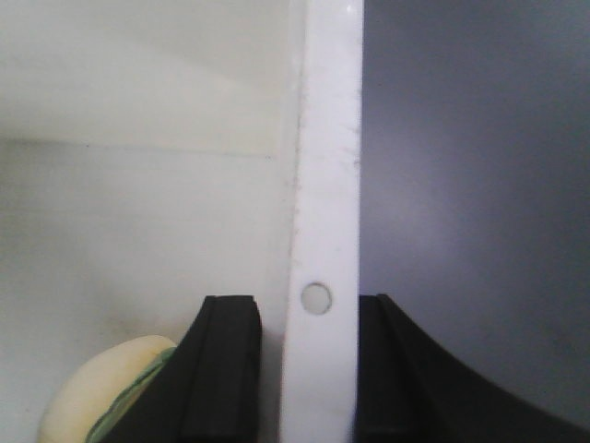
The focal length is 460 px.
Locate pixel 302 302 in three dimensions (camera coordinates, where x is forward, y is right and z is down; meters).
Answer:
(0.088, 0.002, 0.018)

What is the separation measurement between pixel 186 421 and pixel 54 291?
0.979 feet

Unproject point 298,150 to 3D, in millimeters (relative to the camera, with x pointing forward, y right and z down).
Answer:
(102, 1, -12)

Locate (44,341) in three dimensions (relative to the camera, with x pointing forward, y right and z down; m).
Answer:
(0.312, -0.170, 0.092)

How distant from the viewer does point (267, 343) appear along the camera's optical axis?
4.25 inches

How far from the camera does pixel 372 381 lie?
84mm

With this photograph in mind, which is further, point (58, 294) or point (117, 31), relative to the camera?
point (58, 294)

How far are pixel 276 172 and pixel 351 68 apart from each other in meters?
0.254

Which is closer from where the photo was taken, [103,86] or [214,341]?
[214,341]

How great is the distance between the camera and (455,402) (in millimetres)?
72

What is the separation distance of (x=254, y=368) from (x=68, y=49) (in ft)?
0.642

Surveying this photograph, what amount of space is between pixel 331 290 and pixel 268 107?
193 millimetres

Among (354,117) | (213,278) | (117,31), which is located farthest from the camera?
(213,278)

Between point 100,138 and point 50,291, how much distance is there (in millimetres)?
116

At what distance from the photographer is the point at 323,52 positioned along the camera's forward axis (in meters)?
0.108

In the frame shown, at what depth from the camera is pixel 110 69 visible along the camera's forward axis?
23.7 centimetres

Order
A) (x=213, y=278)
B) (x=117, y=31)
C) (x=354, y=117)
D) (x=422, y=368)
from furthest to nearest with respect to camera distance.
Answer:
(x=213, y=278) → (x=117, y=31) → (x=354, y=117) → (x=422, y=368)

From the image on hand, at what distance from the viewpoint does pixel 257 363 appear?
0.324 feet

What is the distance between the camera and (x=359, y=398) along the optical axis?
8.1 cm

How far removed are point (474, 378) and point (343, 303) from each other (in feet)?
0.085

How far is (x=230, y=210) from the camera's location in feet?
1.116

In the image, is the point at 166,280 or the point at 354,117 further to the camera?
the point at 166,280

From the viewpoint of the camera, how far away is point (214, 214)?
34.0 cm
